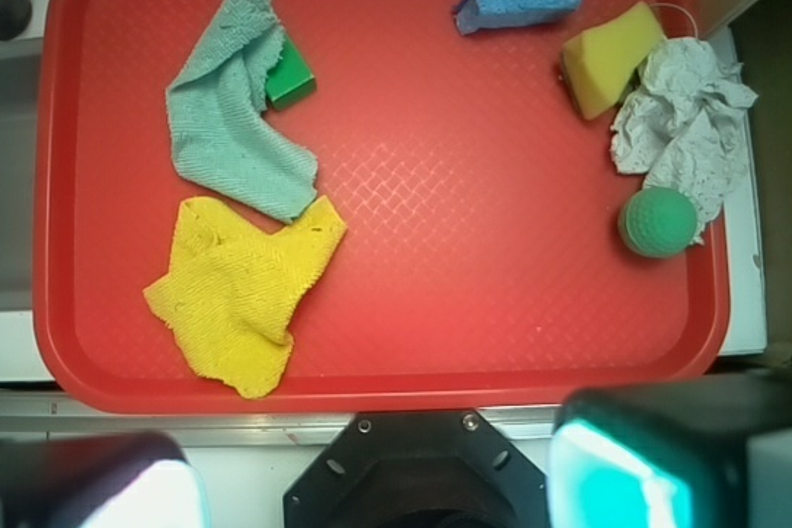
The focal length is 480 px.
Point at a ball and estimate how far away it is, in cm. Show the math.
Position in the image: (655, 220)
Edge pixels: (619, 219), (696, 227)
Apparent span = √((696 - 619)² + (227 - 219)²) = 77 px
Actual span ≈ 4.2 cm
Distance from the camera = focal length · actual span / apparent span = 480 · 4.2 / 77 = 26.2 cm
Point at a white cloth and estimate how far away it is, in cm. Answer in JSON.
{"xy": [684, 122], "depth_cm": 27.4}
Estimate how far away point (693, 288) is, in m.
0.294
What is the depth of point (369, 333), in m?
0.291
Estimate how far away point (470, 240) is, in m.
0.296
